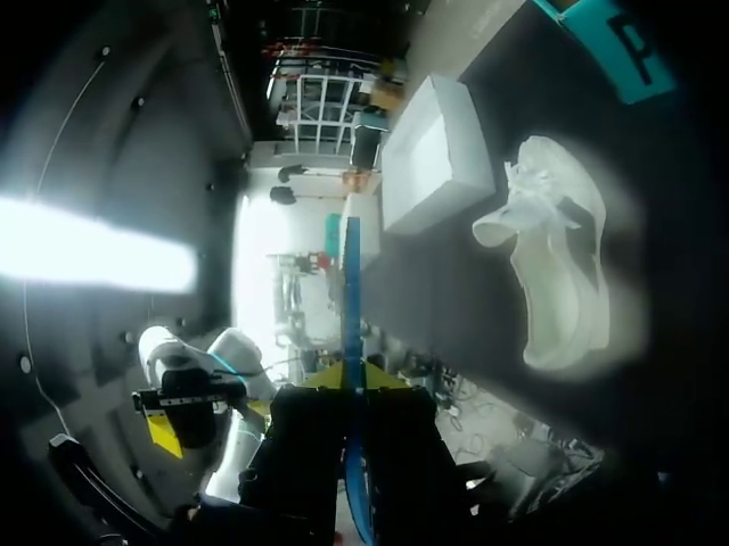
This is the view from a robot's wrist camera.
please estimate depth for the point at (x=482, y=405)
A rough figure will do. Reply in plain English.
It's 1.3 meters away.
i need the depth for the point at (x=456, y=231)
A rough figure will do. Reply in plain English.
Somewhere near 0.5 meters.
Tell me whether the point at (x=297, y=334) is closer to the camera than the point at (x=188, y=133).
Yes.
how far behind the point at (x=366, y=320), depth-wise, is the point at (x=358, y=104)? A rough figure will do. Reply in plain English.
About 1.9 meters further away.
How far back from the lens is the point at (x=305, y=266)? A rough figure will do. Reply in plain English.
The point at (x=305, y=266) sits about 1.8 meters away.
